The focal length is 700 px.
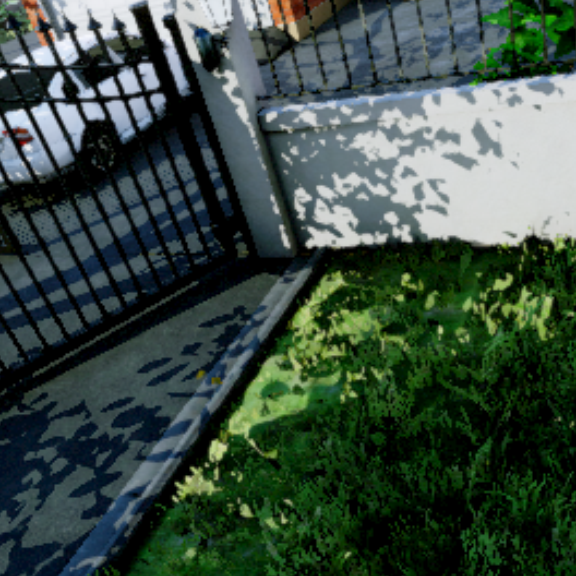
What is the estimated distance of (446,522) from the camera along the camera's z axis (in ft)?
10.7

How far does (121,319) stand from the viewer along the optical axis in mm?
5814

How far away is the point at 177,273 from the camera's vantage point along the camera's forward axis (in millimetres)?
6015

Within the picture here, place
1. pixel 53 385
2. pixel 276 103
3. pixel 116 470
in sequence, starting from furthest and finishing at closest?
pixel 276 103, pixel 53 385, pixel 116 470

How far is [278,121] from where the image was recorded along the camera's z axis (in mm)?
5562

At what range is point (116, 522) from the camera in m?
4.06

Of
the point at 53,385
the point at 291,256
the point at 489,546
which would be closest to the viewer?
the point at 489,546

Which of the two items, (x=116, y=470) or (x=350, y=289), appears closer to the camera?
(x=116, y=470)

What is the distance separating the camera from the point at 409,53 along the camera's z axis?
1067 centimetres

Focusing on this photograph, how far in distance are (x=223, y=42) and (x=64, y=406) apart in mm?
2880

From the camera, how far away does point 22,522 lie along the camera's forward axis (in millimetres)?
4260

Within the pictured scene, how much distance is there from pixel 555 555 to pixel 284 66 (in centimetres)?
1033

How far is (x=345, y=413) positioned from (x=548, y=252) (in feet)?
6.57

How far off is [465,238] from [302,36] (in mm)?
9021

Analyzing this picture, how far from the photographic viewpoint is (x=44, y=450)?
4.79 meters

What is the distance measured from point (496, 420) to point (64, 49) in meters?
8.13

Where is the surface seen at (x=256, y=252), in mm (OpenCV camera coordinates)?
(-256, -307, 6355)

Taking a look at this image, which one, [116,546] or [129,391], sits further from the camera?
[129,391]

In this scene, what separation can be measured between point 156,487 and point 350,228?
2745mm

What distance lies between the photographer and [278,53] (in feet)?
41.7

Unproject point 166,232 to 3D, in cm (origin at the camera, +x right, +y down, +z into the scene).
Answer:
(-120, -55, 733)

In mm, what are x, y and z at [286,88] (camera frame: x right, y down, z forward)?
(34, -2991, 10770)

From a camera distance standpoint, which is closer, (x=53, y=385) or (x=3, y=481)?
(x=3, y=481)
